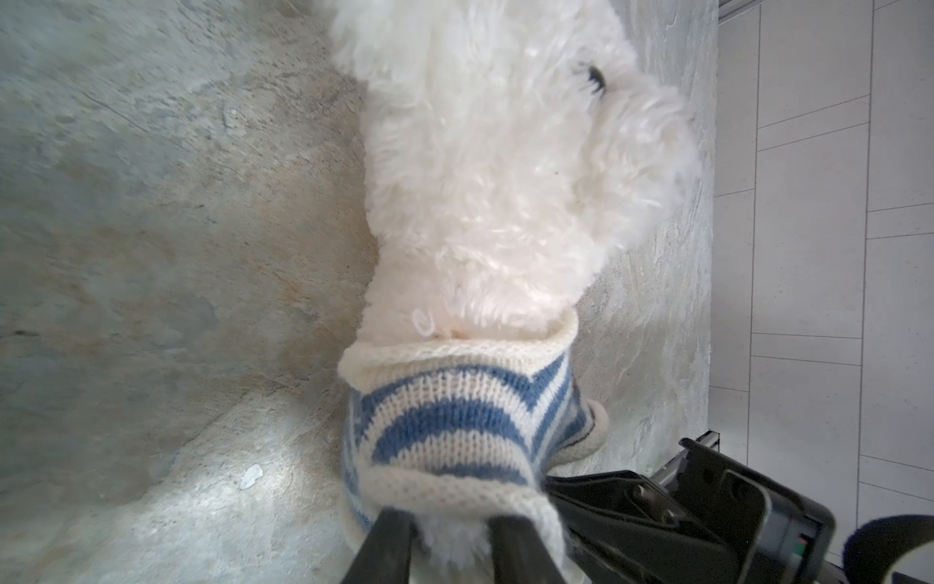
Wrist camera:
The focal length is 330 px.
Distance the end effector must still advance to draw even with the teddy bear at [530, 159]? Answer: 4.0 centimetres.
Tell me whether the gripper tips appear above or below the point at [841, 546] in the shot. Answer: Above.
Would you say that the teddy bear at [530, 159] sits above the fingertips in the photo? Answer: Yes.
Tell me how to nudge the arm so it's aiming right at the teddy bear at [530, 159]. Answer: Right 2.4 centimetres / up 8.2 centimetres.
